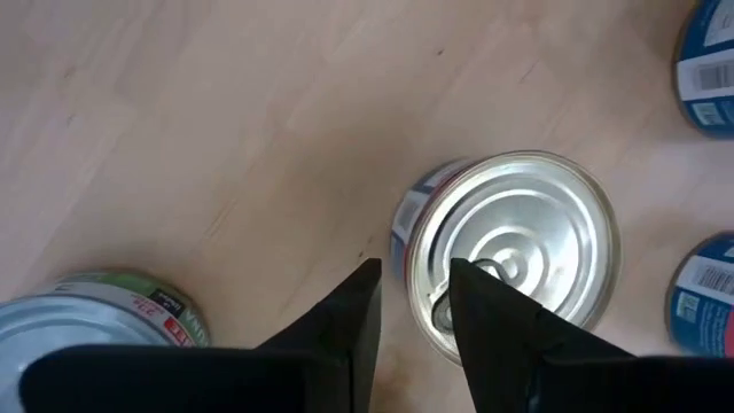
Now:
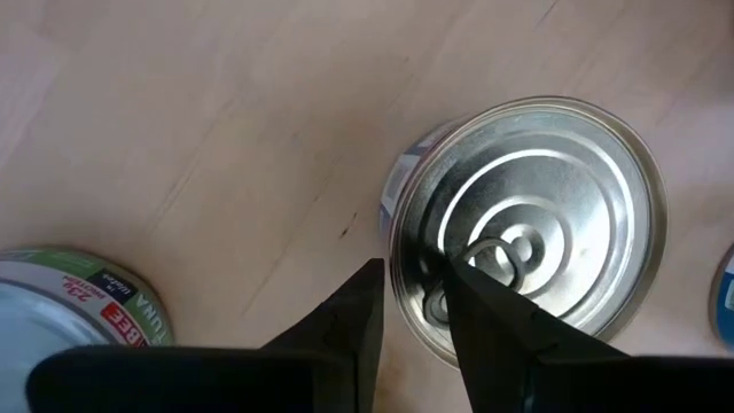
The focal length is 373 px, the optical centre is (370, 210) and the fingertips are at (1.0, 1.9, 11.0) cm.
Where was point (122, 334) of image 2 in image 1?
[180, 342]
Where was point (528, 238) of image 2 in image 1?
[514, 259]
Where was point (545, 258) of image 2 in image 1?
[528, 275]
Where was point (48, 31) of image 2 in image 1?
[121, 90]
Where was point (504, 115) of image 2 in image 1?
[496, 163]
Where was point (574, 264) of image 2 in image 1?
[551, 280]
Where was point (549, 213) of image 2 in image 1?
[531, 240]
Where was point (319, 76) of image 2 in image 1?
[343, 126]
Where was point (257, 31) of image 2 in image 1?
[294, 90]
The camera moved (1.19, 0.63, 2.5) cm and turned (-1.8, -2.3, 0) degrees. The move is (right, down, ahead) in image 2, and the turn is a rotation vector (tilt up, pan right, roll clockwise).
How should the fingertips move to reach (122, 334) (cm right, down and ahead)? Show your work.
In image 1: (180, 342)
Lens distortion: small
Without the rotation = (180, 342) rotated by (1.8, 2.3, 0) degrees = (200, 327)
Shift in x = 200 - 122 = 78 px
Pixels from centre = 200 - 370 = -170 px
Depth = (focal length × move right - pixels from centre × move ahead) / shift = (373 × 1.19 - (-170) × 2.5) / 78 = (443.87 - (-425)) / 78 = 868.87 / 78 = 11.1 cm
Right of the camera = (x - centre x) × depth / focal length = (122 - 370) × 11.1 / 373 = -7.4 cm
Down from the camera = (y - centre y) × depth / focal length = (334 - 210) × 11.1 / 373 = 3.7 cm
From the fingertips = (right, down, depth) - fingertips = (-7.4, 3.7, 11.1) - (1.0, 1.9, 11.0) = (-8.4, 1.8, 0.1) cm
Would closing now pinch that exact spot? no
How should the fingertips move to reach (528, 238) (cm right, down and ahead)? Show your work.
In image 1: (514, 259)
Lens distortion: small, but the parallax is too slight for a reliable depth
Depth by eye ≈ 10.2 cm
Right of the camera = (x - centre x) × depth / focal length = (528 - 370) × 10.2 / 373 = 4.3 cm
Down from the camera = (y - centre y) × depth / focal length = (238 - 210) × 10.2 / 373 = 0.8 cm
From the fingertips = (right, down, depth) - fingertips = (4.3, 0.8, 10.2) - (1.0, 1.9, 11.0) = (3.3, -1.1, -0.8) cm
Would closing now pinch that exact spot? maybe
